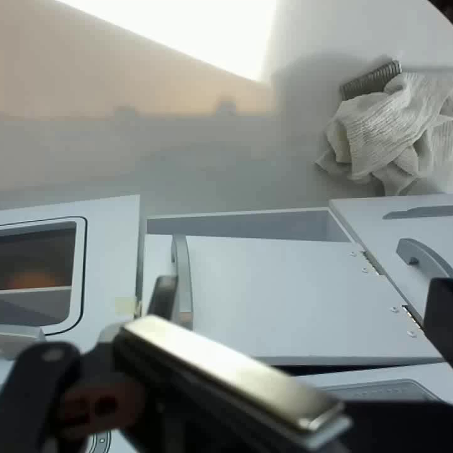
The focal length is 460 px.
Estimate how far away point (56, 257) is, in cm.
53.3
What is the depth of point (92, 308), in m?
0.36
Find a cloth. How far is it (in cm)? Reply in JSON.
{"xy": [399, 133], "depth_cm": 57.6}
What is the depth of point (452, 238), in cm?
52.8
